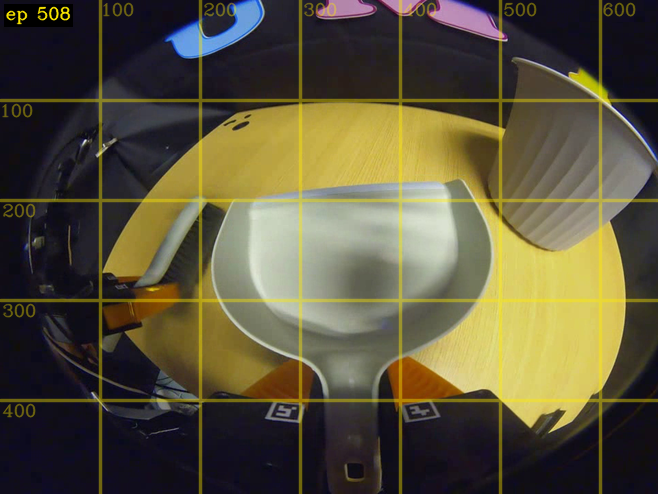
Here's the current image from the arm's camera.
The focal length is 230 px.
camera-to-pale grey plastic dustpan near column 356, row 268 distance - 6.5 inches
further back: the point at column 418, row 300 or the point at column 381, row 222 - The point at column 381, row 222
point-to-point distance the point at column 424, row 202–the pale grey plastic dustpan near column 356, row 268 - 3.3 inches
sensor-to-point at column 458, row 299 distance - 4.8 inches
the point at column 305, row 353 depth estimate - 4.6 inches
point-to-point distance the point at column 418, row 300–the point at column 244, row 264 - 5.6 inches
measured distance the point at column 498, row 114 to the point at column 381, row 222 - 18.3 inches
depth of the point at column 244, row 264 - 6.9 inches
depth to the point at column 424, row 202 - 6.5 inches
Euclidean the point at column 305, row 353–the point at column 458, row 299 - 4.1 inches
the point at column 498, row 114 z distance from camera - 11.2 inches
